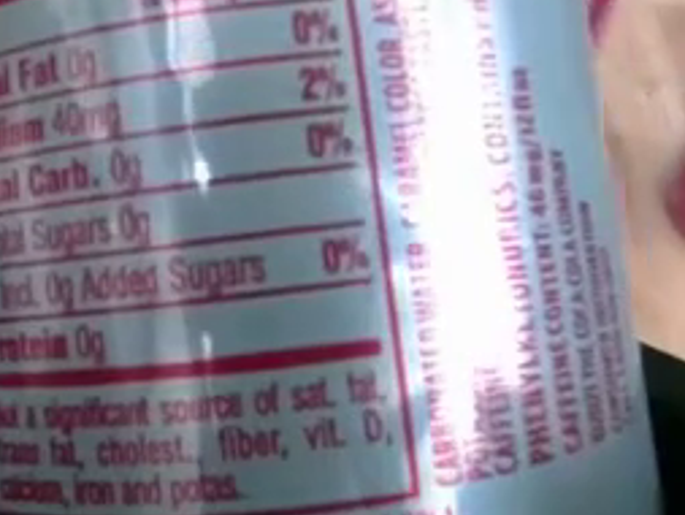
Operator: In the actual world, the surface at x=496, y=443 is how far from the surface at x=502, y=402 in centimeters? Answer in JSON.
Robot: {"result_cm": 0.3}
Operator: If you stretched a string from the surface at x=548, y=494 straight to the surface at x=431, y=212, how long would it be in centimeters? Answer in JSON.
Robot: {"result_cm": 2.3}
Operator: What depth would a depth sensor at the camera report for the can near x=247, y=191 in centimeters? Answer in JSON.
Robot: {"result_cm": 6.3}
